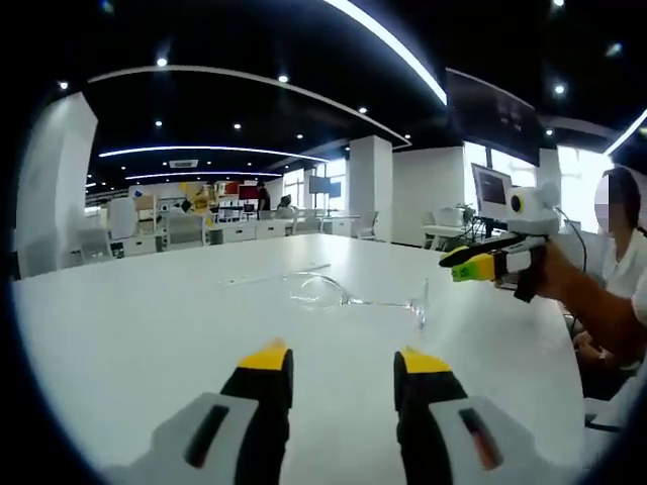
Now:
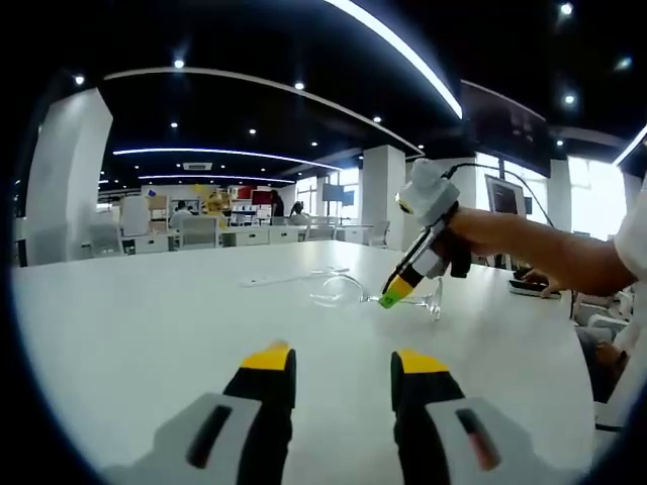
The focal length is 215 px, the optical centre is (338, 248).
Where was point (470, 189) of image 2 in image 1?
[457, 178]
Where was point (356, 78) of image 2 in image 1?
[341, 69]
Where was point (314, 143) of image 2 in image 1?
[300, 136]
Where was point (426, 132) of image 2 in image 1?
[412, 122]
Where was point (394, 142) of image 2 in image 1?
[381, 133]
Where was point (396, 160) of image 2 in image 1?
[383, 150]
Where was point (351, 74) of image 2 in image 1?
[336, 65]
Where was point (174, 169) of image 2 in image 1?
[160, 168]
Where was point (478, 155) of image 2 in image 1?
[465, 144]
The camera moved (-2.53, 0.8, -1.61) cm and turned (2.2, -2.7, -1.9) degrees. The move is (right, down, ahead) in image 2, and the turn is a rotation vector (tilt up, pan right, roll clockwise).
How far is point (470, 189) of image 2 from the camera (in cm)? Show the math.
In image 1: (457, 178)
Lens distortion: too large to triangulate
Estimated depth ≈ 398.6 cm
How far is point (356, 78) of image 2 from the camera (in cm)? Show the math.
In image 1: (341, 69)
Lens distortion: too large to triangulate
Estimated depth ≈ 216.1 cm
